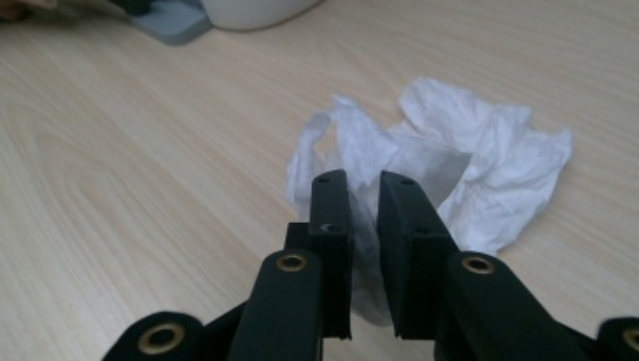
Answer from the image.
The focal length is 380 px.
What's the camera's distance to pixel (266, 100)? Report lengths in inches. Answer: It's 9.7 in away.
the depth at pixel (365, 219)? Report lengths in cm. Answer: The camera is 10.6 cm from pixel (365, 219).
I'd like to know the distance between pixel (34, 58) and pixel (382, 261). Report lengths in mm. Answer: That's roughly 312 mm.
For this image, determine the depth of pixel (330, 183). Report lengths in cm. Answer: 10.0 cm or so.
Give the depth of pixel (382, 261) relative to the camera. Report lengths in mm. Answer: 93 mm.
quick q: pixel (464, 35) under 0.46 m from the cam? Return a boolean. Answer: true
